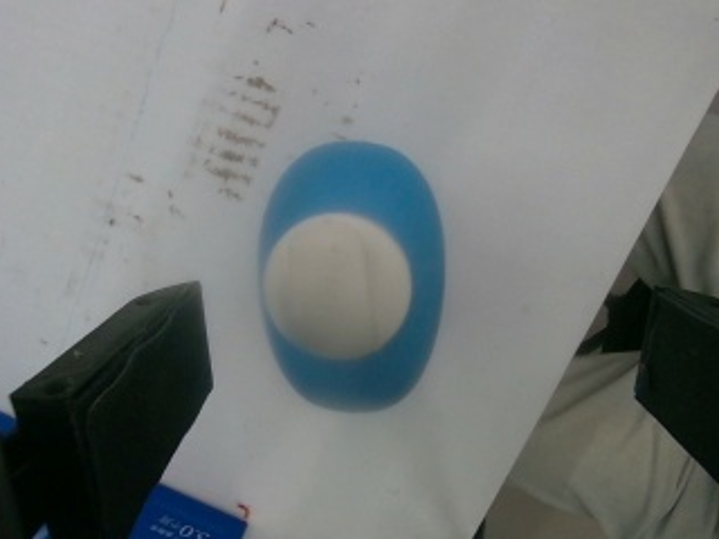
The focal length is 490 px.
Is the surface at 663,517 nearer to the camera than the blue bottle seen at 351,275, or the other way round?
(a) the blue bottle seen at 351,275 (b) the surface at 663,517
a
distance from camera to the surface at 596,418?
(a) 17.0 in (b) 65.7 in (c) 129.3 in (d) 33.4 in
a
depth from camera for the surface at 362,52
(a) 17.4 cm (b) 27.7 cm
b
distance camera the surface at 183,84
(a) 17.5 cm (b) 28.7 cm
b
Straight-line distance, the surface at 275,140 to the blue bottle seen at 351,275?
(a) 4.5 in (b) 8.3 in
b
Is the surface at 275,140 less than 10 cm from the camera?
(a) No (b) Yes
a
